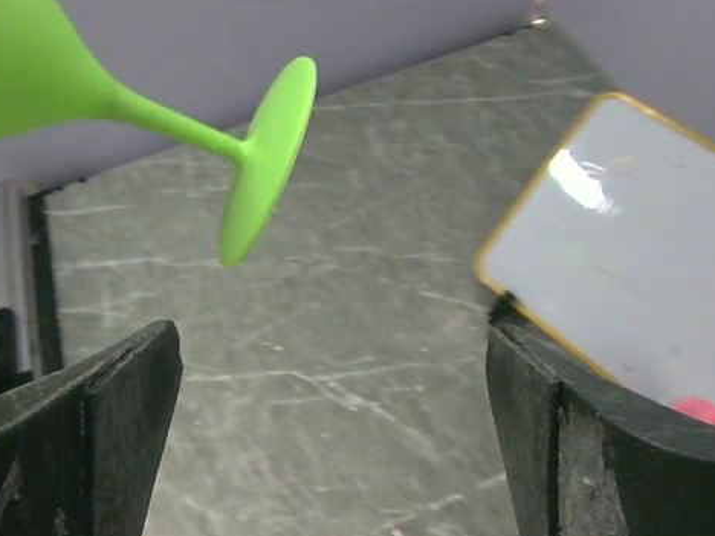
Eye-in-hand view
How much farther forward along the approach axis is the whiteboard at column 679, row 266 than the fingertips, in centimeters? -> Roughly 23.6 cm.
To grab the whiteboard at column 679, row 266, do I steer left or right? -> Right.
